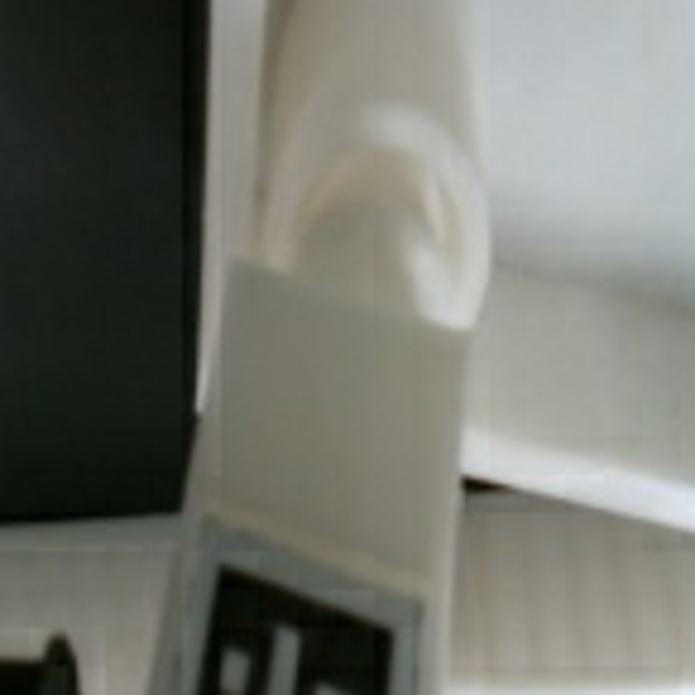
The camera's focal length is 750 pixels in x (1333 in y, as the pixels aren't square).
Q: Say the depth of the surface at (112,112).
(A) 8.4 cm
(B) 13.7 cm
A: B
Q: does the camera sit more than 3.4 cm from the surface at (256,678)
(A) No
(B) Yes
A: B
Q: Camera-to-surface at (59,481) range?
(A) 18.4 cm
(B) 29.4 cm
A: A
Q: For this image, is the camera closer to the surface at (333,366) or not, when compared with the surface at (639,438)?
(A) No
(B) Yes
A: B
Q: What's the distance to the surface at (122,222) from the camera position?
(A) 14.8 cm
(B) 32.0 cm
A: A
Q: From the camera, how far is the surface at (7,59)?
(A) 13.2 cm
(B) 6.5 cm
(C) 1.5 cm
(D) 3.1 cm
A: A
